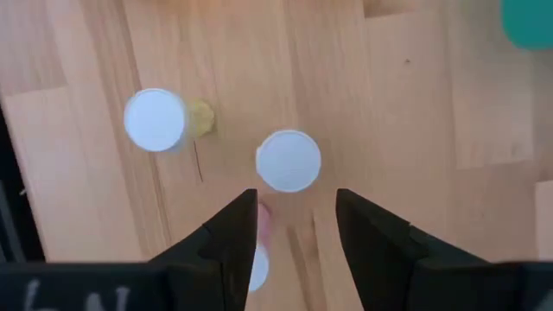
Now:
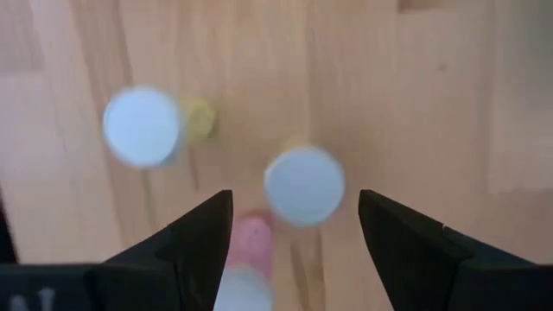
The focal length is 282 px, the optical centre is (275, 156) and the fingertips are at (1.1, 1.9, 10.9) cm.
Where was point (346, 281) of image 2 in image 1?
[339, 260]
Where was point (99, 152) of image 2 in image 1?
[115, 155]
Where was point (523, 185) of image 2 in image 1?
[487, 161]
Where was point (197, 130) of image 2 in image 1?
[199, 126]
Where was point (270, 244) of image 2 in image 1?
[270, 227]
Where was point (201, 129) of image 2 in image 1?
[203, 125]
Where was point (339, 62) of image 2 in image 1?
[318, 64]
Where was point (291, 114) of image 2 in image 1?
[280, 111]
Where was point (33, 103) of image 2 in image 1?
[57, 117]
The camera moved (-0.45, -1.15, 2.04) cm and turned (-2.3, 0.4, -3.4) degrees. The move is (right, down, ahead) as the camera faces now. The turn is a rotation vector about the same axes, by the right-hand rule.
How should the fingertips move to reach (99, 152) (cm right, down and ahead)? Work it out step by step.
In image 1: (115, 155)
Lens distortion: small
With the camera's turn undone = (115, 155) rotated by (2.3, -0.4, 3.4) degrees = (113, 134)
Shift in y = 134 - 152 = -18 px
Pixels from centre = 134 - 156 = -22 px
Depth = (focal length · move down - pixels from centre · move ahead) / shift = (282 · (-1.15) - (-22) · 2.04) / (-18) = (-324.3 - (-44.88)) / (-18) = -279.42 / (-18) = 15.5 cm
Right of the camera = (x - centre x) · depth / focal length = (99 - 275) · 15.5 / 282 = -9.7 cm
Down from the camera = (y - centre y) · depth / focal length = (152 - 156) · 15.5 / 282 = -0.2 cm
From the fingertips = (right, down, depth) - fingertips = (-9.7, -0.2, 15.5) - (1.1, 1.9, 10.9) = (-10.8, -2.1, 4.6) cm
Would closing now pinch that exact spot? no
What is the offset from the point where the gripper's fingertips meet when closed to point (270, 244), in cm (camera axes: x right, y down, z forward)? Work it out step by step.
In image 1: (270, 227)
Lens distortion: small
With the camera's turn undone = (270, 227) rotated by (2.3, -0.4, 3.4) degrees = (264, 215)
Shift in y = 215 - 244 = -29 px
Pixels from centre = 215 - 156 = 59 px
Depth = (focal length · move down - pixels from centre · move ahead) / shift = (282 · (-1.15) - 59 · 2.04) / (-29) = (-324.3 - 120.36) / (-29) = -444.66 / (-29) = 15.3 cm
Right of the camera = (x - centre x) · depth / focal length = (270 - 275) · 15.3 / 282 = -0.3 cm
Down from the camera = (y - centre y) · depth / focal length = (244 - 156) · 15.3 / 282 = 4.8 cm
From the fingertips = (right, down, depth) - fingertips = (-0.3, 4.8, 15.3) - (1.1, 1.9, 10.9) = (-1.4, 2.9, 4.4) cm
Would closing now pinch that exact spot? no
